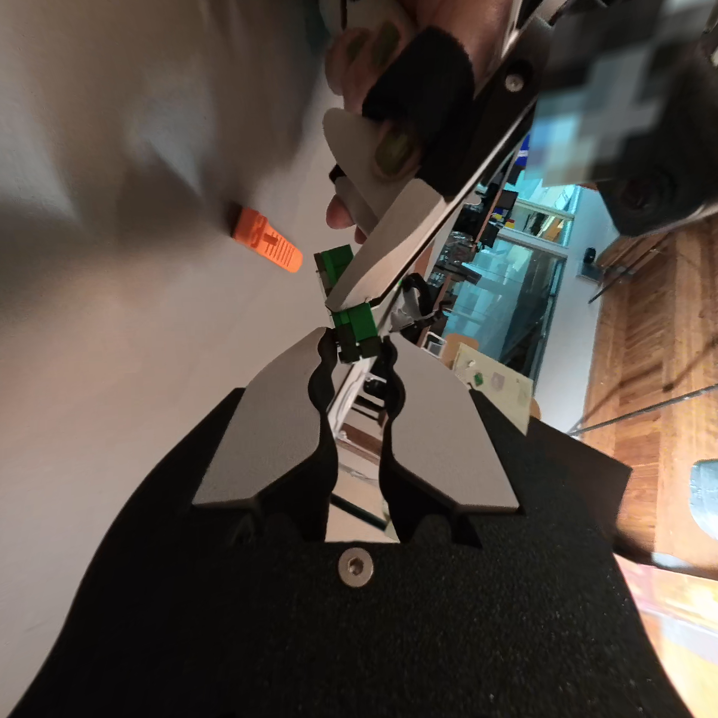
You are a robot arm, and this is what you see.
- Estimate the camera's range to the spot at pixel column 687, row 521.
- 2.36 m
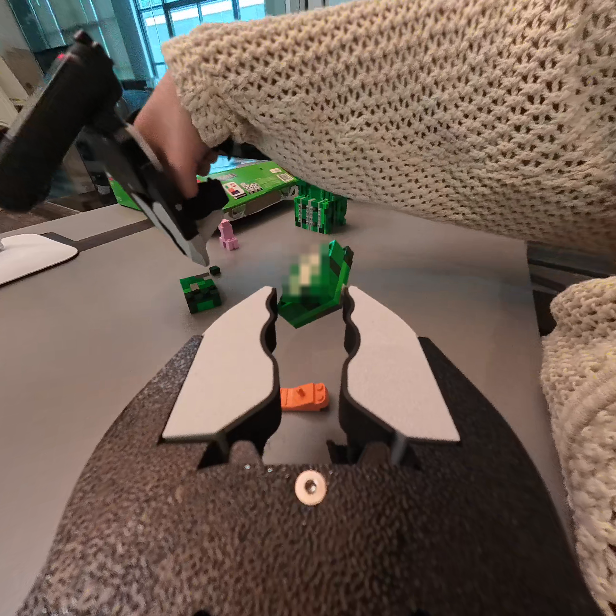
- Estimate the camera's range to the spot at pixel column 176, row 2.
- 3.95 m
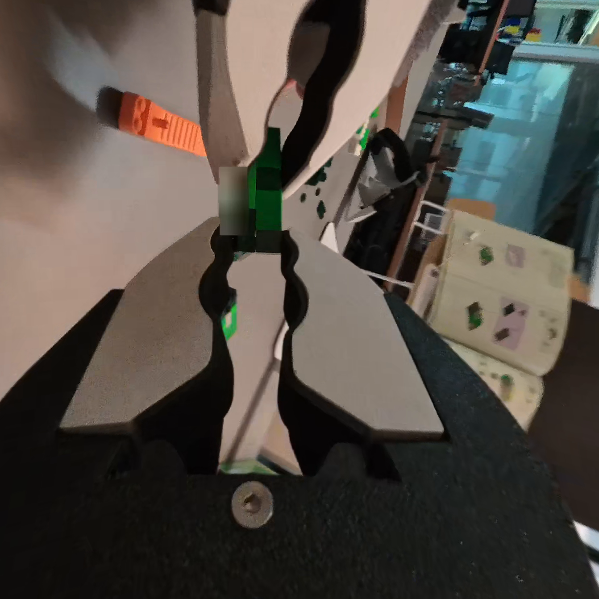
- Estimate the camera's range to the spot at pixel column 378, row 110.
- 0.62 m
